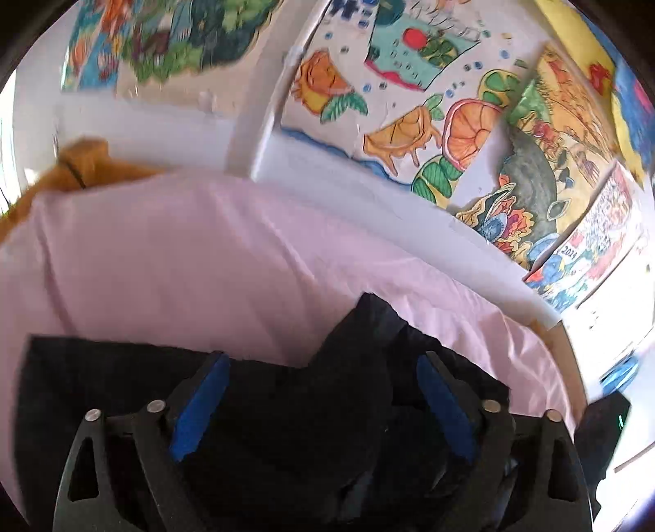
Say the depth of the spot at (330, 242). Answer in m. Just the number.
0.267
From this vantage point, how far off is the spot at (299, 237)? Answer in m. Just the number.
0.245
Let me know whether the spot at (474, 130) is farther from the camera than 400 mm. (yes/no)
No
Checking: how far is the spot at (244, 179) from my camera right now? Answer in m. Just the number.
0.267
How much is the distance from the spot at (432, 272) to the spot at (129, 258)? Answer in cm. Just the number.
36.3
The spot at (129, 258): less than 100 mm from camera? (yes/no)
No
